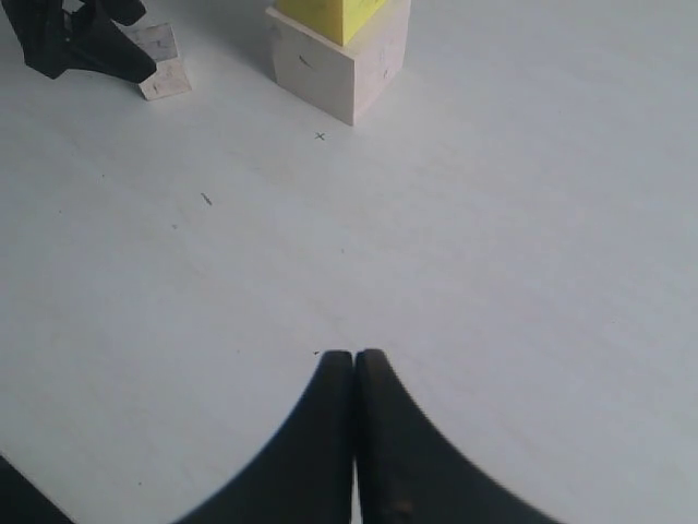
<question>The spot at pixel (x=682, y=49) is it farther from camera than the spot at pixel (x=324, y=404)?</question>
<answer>yep</answer>
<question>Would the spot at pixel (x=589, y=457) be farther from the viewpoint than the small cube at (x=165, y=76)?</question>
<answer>nope</answer>
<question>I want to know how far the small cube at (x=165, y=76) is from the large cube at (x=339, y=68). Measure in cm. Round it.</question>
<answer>about 15 cm</answer>
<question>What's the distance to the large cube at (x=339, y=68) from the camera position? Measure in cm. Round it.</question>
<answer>about 40 cm</answer>
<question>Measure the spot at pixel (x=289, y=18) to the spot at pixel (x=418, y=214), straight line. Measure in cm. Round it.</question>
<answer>about 17 cm</answer>
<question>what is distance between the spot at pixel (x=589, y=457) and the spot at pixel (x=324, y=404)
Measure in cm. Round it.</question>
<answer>about 32 cm</answer>
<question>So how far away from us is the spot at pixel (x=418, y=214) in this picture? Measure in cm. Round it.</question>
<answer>about 42 cm</answer>
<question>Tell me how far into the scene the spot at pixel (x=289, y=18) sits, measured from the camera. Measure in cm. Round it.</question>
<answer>about 40 cm</answer>
